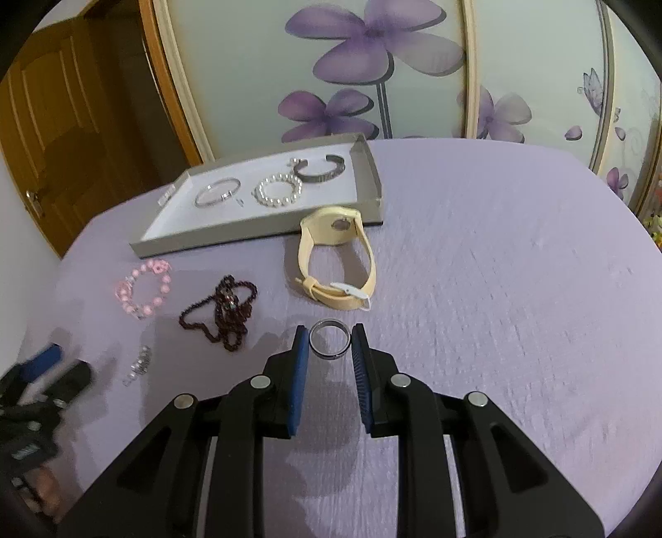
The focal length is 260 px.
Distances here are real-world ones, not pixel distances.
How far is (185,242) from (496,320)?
0.29 m

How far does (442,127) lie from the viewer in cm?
63.5

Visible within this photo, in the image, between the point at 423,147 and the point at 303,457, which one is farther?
the point at 423,147

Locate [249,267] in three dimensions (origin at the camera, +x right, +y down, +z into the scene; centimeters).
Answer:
(-7.1, -0.1, 21.7)

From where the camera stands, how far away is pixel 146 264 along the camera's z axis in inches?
9.34

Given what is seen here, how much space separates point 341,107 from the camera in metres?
0.61

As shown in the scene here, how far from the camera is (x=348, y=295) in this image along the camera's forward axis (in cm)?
16.0

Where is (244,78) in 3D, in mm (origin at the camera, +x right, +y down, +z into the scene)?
(-237, -523, 526)

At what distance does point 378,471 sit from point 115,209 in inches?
26.25

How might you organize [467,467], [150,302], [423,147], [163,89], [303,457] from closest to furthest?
1. [467,467]
2. [303,457]
3. [150,302]
4. [423,147]
5. [163,89]

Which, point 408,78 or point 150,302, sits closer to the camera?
point 150,302

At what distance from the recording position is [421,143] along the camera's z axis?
35.2 centimetres

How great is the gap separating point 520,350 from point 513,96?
0.89 metres

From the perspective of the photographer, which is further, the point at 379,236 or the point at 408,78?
the point at 408,78

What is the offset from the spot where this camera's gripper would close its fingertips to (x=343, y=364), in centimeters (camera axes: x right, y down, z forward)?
(0.6, 2.2, 1.8)

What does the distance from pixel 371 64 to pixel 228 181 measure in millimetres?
513

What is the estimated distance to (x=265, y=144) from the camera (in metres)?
0.69

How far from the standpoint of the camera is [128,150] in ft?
3.96

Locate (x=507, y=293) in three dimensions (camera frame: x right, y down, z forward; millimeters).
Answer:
(132, 18, 158)

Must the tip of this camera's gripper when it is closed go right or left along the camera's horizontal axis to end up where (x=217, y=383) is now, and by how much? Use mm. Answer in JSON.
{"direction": "left", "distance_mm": 77}

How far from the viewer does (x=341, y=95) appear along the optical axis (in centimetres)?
58.2

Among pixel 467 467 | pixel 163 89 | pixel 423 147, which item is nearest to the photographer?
pixel 467 467

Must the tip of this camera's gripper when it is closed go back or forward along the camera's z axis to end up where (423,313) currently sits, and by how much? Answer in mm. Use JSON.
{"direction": "forward", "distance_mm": 32}

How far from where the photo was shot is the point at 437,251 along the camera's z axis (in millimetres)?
196

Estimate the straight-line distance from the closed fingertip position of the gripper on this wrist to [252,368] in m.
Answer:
0.06

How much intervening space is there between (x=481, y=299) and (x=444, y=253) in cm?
5.1

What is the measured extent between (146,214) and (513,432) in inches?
19.63
